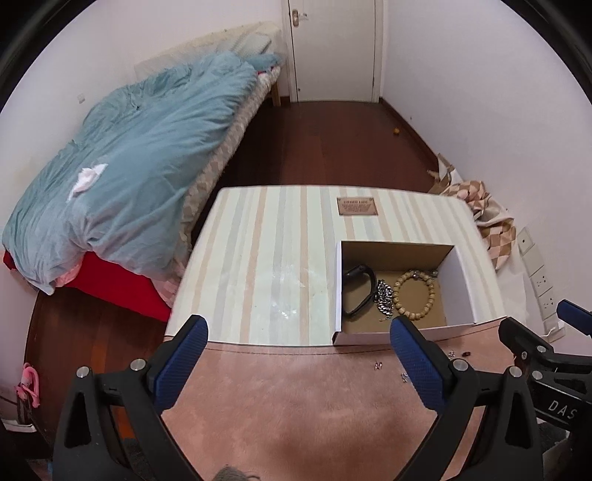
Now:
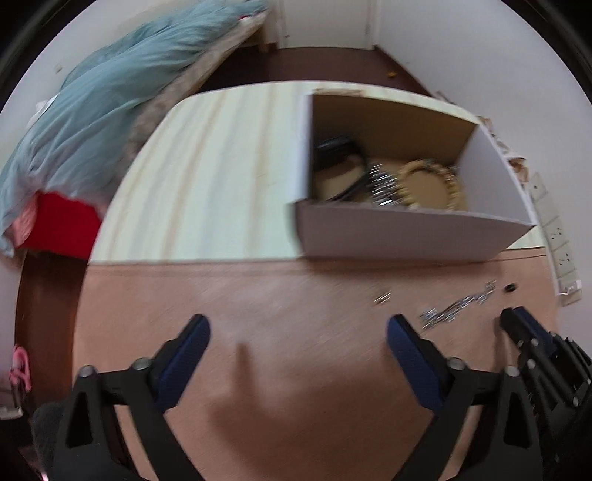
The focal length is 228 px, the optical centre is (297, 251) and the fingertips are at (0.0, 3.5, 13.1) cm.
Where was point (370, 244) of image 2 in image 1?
[373, 342]
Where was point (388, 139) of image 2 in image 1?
[390, 261]
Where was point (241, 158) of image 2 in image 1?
[289, 269]
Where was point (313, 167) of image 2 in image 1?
[342, 292]
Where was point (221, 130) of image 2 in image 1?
[269, 238]
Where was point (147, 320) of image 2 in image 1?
[230, 384]
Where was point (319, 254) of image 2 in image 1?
[342, 344]
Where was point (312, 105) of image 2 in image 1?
[343, 246]
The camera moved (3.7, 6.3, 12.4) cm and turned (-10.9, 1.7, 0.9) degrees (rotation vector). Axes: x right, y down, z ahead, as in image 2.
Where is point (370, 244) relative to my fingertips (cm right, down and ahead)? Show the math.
In image 1: (373, 342)
Lens distortion: too large to triangulate
Depth by eye ≈ 14.4 cm
Right of the camera ≈ 4.8 cm
Down from the camera ≈ -0.4 cm
From the fingertips = (right, down, depth) - fingertips = (4.8, -0.4, 14.4) - (0.0, 3.5, 13.1) = (4.8, -3.9, 1.3) cm
Would closing now pinch that exact spot? no
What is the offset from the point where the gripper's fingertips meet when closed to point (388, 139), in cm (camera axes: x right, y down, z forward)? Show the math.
In image 1: (390, 261)
Lens distortion: too large to triangulate
Depth by eye ≈ 18.9 cm
Right of the camera ≈ 8.8 cm
Down from the camera ≈ -10.9 cm
From the fingertips = (right, down, depth) - fingertips = (8.8, -10.9, 18.9) - (0.0, 3.5, 13.1) = (8.8, -14.4, 5.8) cm
Would closing now pinch that exact spot? no
